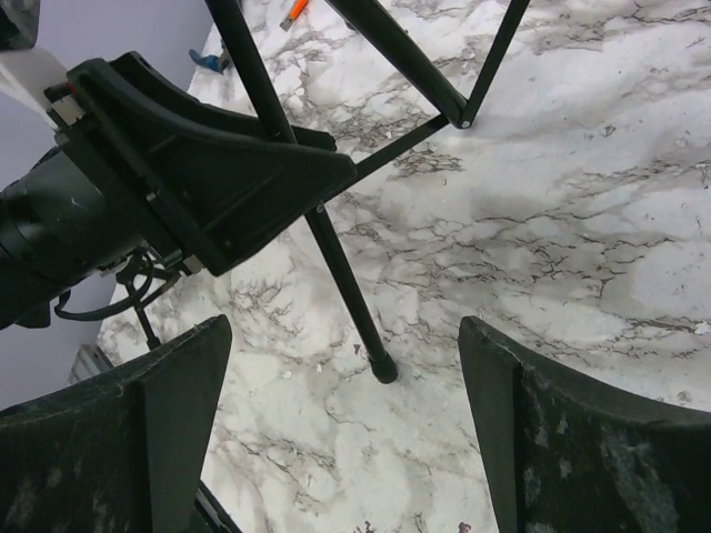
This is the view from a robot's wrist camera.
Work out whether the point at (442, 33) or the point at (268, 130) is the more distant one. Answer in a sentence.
Measured from the camera, the farther of the point at (442, 33) and the point at (268, 130) is the point at (442, 33).
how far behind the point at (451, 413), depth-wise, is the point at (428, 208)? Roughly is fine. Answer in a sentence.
The point at (428, 208) sits deeper in the scene than the point at (451, 413), by 52 mm.
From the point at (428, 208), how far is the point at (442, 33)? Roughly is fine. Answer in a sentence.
A string stretched from the point at (428, 208) to the point at (442, 33) would measure 166 mm.
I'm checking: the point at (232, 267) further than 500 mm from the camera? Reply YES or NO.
NO
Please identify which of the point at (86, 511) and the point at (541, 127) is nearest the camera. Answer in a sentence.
From the camera's viewpoint, the closer of the point at (86, 511) and the point at (541, 127) is the point at (86, 511).
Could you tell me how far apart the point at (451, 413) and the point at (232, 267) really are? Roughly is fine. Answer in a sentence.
From the point at (451, 413) to the point at (232, 267) it is 189 mm.
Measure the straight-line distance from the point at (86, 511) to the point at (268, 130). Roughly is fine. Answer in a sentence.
The real-world distance between the point at (86, 511) and the point at (268, 130) is approximately 180 mm.
